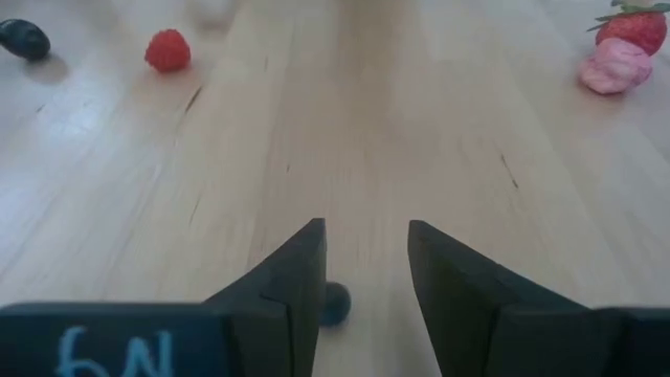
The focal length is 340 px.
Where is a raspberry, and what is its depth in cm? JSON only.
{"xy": [166, 49], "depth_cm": 20.9}
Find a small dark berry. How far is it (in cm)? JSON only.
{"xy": [335, 304], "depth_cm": 11.6}
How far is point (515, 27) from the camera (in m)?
0.247
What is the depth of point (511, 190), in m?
0.151
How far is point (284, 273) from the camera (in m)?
0.070
